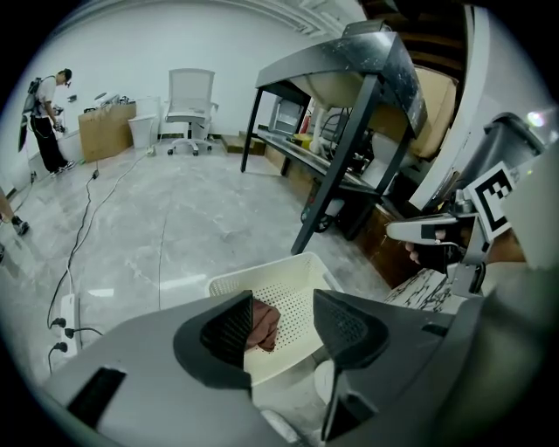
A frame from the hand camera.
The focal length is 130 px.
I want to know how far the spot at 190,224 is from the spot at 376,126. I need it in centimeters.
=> 119.6
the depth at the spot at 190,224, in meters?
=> 0.564
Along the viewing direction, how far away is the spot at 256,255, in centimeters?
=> 55.4
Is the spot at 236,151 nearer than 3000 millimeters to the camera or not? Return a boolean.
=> true
